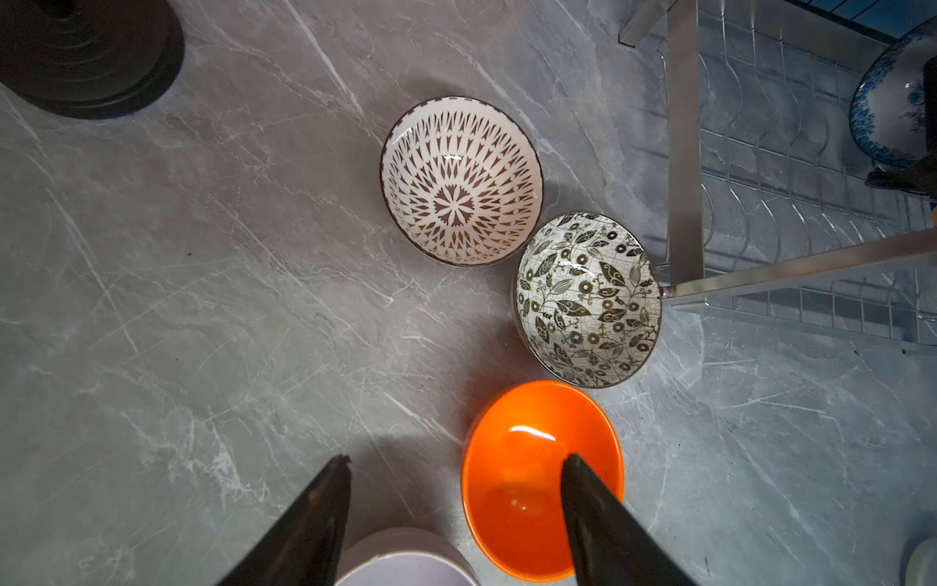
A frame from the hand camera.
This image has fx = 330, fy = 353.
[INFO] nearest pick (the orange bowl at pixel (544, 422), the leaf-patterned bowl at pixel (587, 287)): the orange bowl
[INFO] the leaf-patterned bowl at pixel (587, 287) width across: 10.8 cm
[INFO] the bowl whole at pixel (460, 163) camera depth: 26.4 cm
